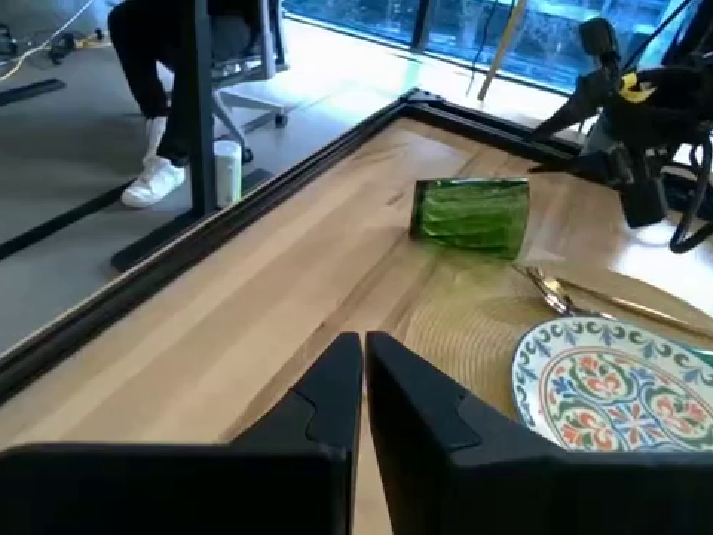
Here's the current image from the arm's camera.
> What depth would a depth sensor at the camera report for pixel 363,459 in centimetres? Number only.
33
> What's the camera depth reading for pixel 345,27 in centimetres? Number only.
341
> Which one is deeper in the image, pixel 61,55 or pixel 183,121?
pixel 61,55
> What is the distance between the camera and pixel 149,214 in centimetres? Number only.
164
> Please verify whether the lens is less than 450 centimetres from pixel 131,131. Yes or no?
Yes.
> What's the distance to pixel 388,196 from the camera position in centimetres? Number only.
60
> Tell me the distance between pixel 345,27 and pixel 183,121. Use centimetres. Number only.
237
